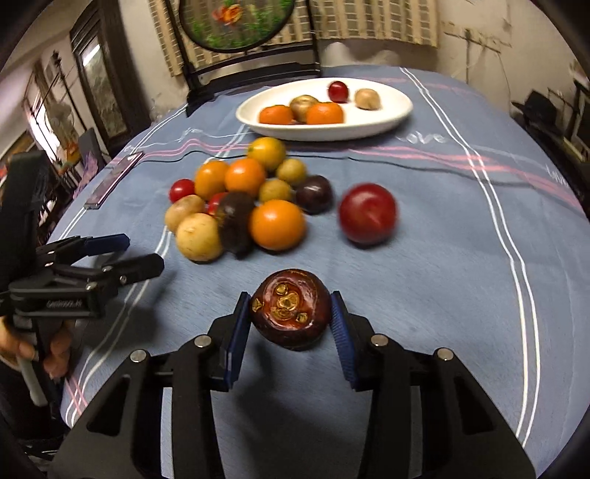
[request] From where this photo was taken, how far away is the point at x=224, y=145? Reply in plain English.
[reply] Roughly 11.6 inches.
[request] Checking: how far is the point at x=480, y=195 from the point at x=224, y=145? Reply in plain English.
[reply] It's about 12.6 inches.
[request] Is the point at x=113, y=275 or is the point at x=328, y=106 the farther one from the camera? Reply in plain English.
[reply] The point at x=328, y=106 is farther.
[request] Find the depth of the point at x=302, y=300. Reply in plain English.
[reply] Roughly 4.2 inches from the viewpoint.
